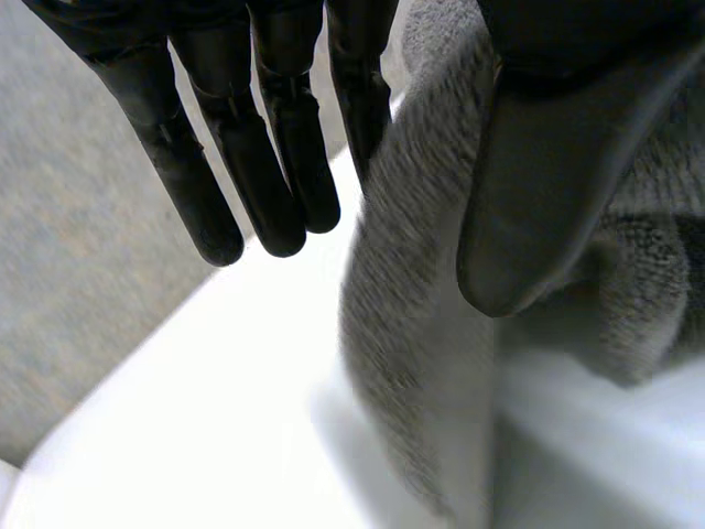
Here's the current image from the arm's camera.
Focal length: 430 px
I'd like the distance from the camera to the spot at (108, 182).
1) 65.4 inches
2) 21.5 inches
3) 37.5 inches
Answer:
2
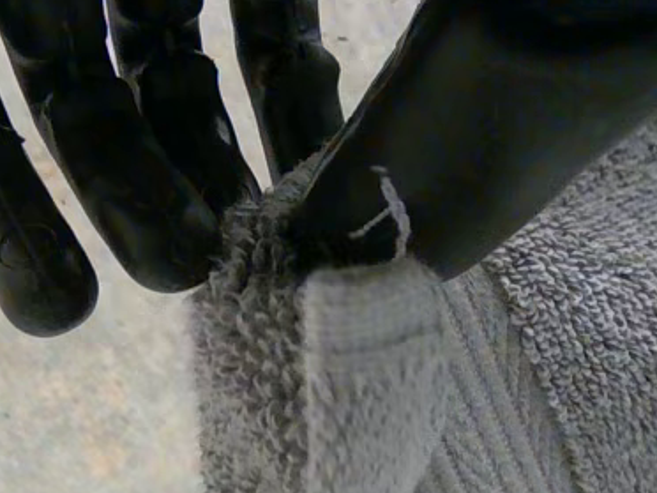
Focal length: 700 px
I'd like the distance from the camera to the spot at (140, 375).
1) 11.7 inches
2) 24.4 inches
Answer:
2
